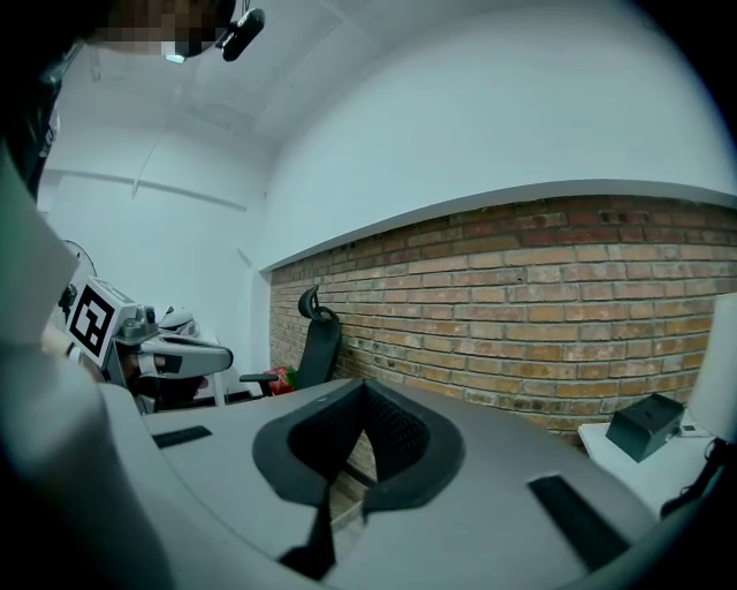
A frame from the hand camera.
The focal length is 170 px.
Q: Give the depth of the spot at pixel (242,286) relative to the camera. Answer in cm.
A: The picture puts the spot at pixel (242,286) at a depth of 164.5 cm.
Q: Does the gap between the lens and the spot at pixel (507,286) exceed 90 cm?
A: No.
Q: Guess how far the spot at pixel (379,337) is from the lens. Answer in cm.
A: Measured from the camera, the spot at pixel (379,337) is 80.3 cm away.
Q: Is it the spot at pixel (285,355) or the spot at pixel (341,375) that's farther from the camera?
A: In terms of distance to the camera, between the spot at pixel (285,355) and the spot at pixel (341,375) the larger belongs to the spot at pixel (285,355).
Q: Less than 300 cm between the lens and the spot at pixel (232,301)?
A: Yes.
